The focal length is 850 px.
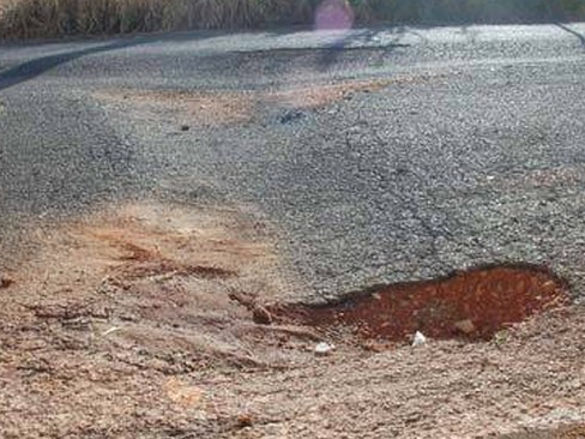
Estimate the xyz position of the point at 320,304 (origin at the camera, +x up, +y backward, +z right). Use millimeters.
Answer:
(-482, -4821, 161)

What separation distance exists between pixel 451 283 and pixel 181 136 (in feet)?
10.9

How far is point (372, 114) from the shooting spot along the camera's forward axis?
7755 mm

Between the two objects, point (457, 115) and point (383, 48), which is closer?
point (457, 115)

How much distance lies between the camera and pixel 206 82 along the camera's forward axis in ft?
29.9

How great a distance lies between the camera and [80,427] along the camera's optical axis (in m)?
3.67

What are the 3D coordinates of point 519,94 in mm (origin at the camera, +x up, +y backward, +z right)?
(1237, -8355, 2243)

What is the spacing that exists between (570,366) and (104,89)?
19.9ft

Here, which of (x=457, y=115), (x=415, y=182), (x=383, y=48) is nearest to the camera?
(x=415, y=182)

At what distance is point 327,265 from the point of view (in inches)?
204

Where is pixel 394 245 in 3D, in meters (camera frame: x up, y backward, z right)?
(-0.16, -5.34, 0.65)

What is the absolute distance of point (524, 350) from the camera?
431 centimetres

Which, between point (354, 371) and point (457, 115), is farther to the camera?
point (457, 115)

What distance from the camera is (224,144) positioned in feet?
23.8

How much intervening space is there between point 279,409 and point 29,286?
1.82m

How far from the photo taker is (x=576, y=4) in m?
13.1

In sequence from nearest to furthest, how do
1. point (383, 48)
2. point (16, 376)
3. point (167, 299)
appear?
point (16, 376), point (167, 299), point (383, 48)

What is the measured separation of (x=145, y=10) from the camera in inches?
480

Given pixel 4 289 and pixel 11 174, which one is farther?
pixel 11 174

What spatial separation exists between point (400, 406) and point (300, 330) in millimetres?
880

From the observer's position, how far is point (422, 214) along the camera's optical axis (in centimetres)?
572

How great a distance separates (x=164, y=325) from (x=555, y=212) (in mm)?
2822

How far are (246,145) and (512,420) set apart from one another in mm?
4019
